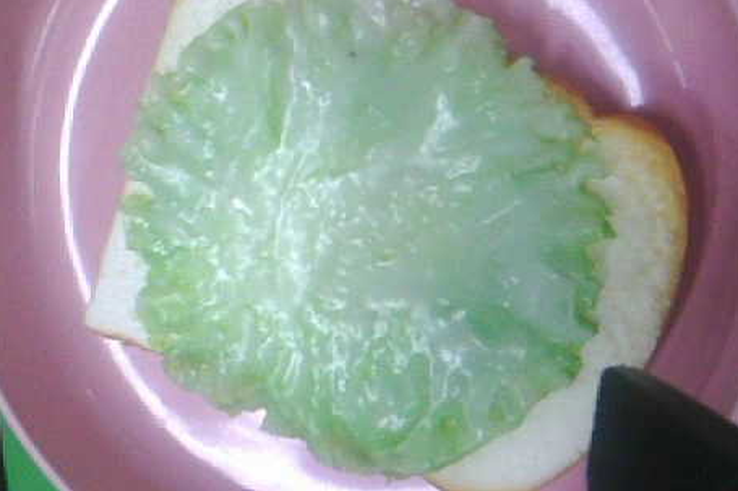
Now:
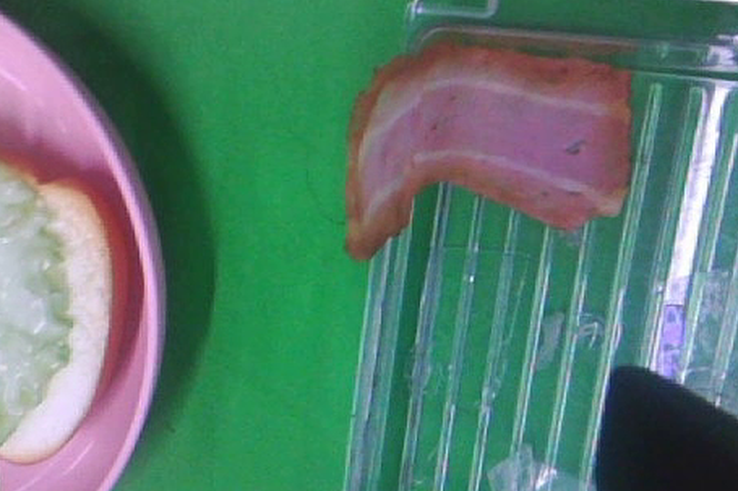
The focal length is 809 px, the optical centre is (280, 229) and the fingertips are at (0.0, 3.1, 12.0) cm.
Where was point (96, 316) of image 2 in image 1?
[638, 328]
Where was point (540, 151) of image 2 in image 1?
out of view
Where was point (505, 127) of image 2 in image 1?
out of view
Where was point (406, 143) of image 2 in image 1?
out of view
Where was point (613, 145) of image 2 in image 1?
out of view
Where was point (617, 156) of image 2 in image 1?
out of view
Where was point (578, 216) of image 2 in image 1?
out of view
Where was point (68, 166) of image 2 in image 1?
[614, 101]
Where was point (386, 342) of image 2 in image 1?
out of view
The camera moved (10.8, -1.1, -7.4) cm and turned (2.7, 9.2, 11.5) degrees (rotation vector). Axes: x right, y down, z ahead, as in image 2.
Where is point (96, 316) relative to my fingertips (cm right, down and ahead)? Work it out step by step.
Same point in image 1: (638, 328)
Lens distortion: small
With the camera's turn undone = (638, 328) rotated by (-2.7, -9.2, -11.5) degrees = (509, 303)
Parallax in x = 509 - 96 = 413 px
Pixels from centre = 509 - 280 = 229 px
Depth = (focal length · move right - pixels from centre · move ahead) / parallax = (809 · 10.8 - 229 · (-7.4)) / 413 = (8737.2 - (-1694.6)) / 413 = 10431.8 / 413 = 25.3 cm
Right of the camera = (x - centre x) · depth / focal length = (96 - 280) · 25.3 / 809 = -5.8 cm
Down from the camera = (y - centre y) · depth / focal length = (316 - 229) · 25.3 / 809 = 2.7 cm
From the fingertips = (right, down, depth) - fingertips = (-5.8, 2.7, 25.3) - (0.0, 3.1, 12.0) = (-5.8, -0.4, 13.3) cm
Between the fingers? no
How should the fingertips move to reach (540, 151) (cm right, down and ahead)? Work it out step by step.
Same point in image 1: out of view, so can't triangulate
Estimated depth ≈ 23.8 cm
Right of the camera = (x - centre x) · depth / focal length = (540 - 280) · 23.8 / 809 = 7.6 cm
Down from the camera = (y - centre y) · depth / focal length = (151 - 229) · 23.8 / 809 = -2.3 cm
From the fingertips = (right, down, depth) - fingertips = (7.6, -2.3, 23.8) - (0.0, 3.1, 12.0) = (7.6, -5.4, 11.8) cm
Between the fingers? no
